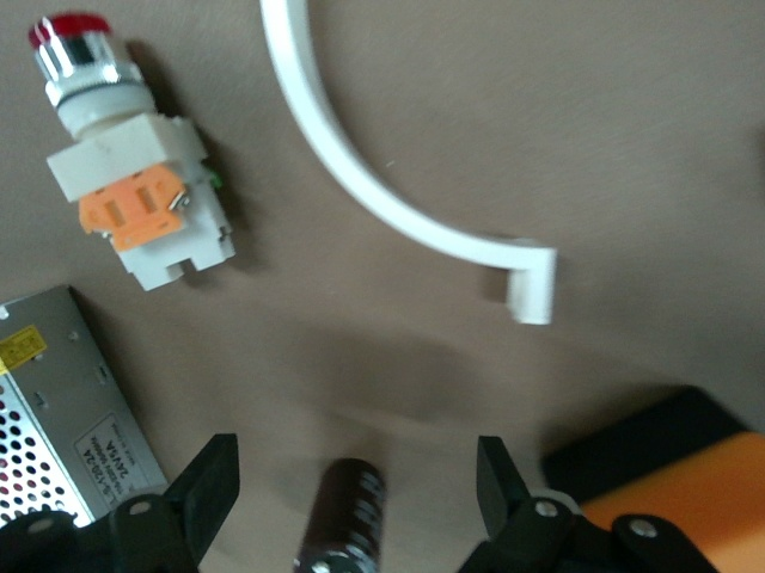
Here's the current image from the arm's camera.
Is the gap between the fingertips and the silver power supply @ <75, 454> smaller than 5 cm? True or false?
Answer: False.
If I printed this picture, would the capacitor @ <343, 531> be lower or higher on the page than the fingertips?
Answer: Lower.
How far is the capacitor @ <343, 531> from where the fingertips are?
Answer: Roughly 22 mm.
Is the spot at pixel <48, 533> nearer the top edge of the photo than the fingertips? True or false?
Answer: False.
